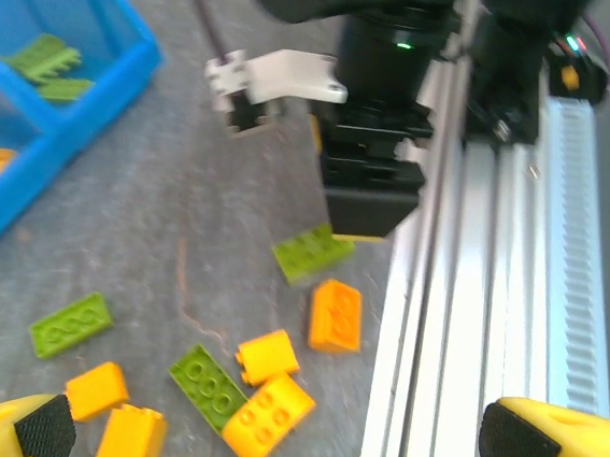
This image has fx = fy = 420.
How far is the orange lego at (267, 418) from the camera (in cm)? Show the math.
True span ≈ 6.0 cm
Endpoints: (235, 452), (299, 386)
Span in the image = √((299 - 235)² + (452 - 386)²) = 92 px
Depth = focal length × true span / span in the image = 420 × 6.0 / 92 = 27.4 cm
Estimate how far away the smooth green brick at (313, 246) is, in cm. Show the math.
True span ≈ 3.6 cm
Endpoints: (306, 231), (323, 269)
Span in the image = √((323 - 306)² + (269 - 231)²) = 42 px
Depth = focal length × true span / span in the image = 420 × 3.6 / 42 = 36.0 cm
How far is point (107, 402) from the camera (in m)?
0.319
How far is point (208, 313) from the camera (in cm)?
36.1
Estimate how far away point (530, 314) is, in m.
0.331
